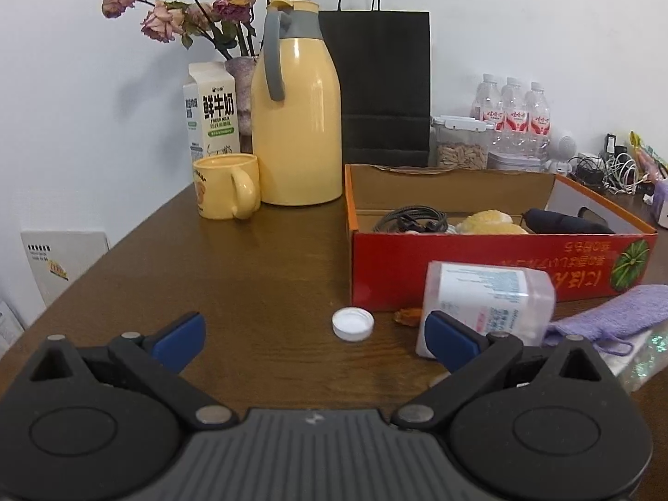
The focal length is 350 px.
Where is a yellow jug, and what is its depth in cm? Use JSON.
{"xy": [295, 124], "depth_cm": 47.3}
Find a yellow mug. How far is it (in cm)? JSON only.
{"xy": [226, 186], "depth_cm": 45.4}
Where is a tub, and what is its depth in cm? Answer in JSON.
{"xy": [485, 304], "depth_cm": 18.2}
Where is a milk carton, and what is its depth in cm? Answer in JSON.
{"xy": [212, 114], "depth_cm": 54.9}
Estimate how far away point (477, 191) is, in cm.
45.4
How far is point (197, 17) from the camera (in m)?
0.535
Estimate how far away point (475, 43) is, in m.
0.627
